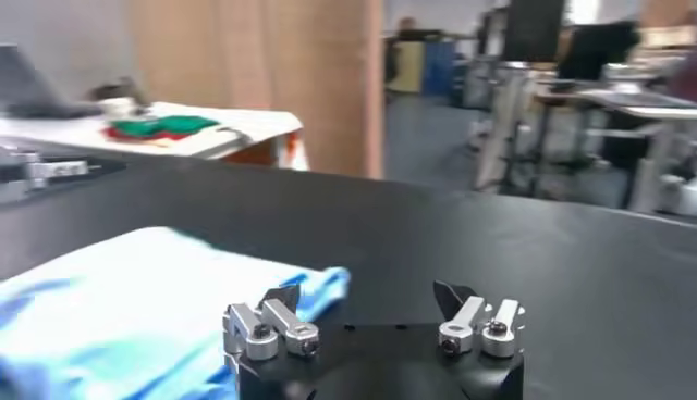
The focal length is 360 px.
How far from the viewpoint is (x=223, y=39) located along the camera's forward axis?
208.9 cm

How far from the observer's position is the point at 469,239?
444 millimetres

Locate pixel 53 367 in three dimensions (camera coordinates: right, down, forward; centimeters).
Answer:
(-18.5, 10.3, 21.9)

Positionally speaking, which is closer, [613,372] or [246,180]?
[613,372]

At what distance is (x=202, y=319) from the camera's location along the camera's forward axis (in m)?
0.280

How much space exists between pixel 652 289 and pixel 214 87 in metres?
2.369

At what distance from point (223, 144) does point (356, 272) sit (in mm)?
778

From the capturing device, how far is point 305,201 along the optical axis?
56.5 cm

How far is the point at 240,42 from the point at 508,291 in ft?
6.713

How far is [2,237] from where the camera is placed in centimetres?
47.0

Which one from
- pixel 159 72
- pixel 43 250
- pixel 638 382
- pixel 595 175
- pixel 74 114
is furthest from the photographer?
pixel 595 175

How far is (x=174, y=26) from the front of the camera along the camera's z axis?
6.824 feet

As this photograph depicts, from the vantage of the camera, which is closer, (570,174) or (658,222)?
(658,222)

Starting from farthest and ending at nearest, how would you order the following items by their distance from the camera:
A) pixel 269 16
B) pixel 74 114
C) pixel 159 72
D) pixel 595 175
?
1. pixel 595 175
2. pixel 159 72
3. pixel 269 16
4. pixel 74 114

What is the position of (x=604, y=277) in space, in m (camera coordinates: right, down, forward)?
(0.263, 0.079, 0.368)

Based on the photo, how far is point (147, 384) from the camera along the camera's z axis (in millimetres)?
221

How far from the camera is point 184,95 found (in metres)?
2.231

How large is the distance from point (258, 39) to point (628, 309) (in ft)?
6.321

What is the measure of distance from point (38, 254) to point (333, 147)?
5.620 feet

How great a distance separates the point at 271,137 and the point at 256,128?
0.163 metres

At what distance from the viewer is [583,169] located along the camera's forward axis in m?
3.038

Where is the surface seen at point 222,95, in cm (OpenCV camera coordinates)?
(-82.7, -67.9, 226.8)

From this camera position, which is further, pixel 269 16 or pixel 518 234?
pixel 269 16
